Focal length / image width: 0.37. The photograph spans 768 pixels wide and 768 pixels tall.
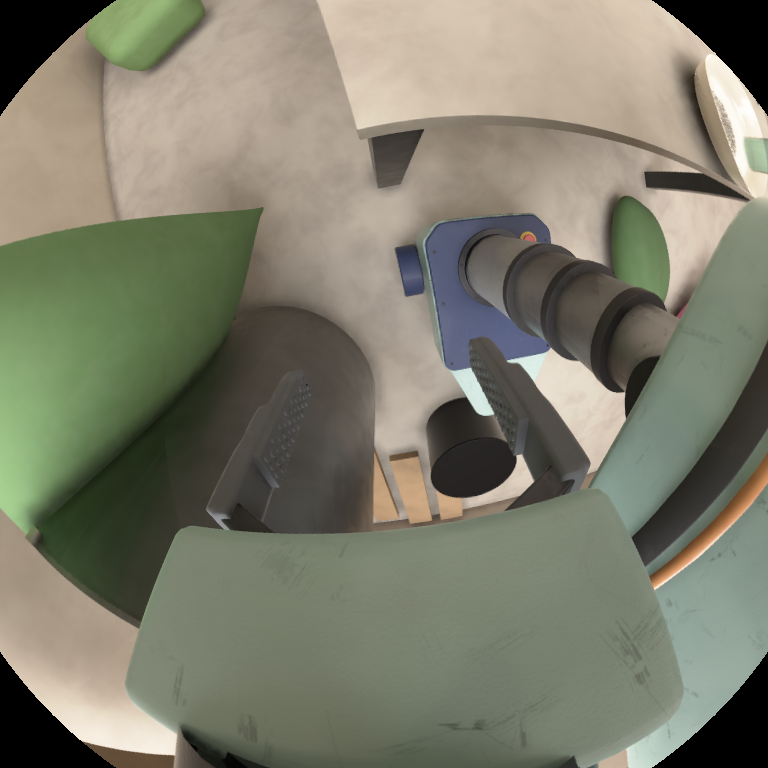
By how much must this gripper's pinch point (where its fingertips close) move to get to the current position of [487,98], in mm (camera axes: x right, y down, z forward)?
(106, -288, 36)

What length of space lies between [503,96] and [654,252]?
92.6 cm

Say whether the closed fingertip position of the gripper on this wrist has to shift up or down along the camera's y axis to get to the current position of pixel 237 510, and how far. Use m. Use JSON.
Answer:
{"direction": "down", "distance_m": 0.044}

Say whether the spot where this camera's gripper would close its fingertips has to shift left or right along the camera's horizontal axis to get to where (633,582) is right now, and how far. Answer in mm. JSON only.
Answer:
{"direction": "right", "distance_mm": 32}

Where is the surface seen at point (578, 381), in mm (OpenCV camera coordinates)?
(866, -11, 1051)

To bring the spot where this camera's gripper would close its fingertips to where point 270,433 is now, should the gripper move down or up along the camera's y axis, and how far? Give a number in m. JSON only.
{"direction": "down", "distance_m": 0.026}

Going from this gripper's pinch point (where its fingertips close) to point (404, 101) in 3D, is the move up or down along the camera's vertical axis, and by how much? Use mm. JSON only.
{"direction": "up", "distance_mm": 273}

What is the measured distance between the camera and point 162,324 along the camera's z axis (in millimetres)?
297

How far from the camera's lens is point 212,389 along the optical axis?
44.3 centimetres

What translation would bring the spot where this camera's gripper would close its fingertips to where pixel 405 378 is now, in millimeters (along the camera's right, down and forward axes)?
(78, -13, 908)

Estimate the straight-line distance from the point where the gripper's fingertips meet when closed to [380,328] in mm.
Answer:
825

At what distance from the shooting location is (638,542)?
0.067 m

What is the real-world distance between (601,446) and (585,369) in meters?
0.639

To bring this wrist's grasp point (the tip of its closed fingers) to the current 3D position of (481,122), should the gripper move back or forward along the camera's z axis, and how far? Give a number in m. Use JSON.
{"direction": "forward", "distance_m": 0.070}

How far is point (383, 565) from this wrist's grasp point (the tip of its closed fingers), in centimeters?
10.6

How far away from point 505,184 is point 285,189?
684 millimetres

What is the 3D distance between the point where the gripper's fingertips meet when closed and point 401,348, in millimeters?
855

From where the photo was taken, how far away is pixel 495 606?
0.085ft

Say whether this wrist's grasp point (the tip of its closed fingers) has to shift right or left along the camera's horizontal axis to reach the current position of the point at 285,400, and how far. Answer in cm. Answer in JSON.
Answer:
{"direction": "left", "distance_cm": 4.2}

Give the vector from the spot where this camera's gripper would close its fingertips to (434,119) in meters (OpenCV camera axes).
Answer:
(0.050, -0.262, 0.060)
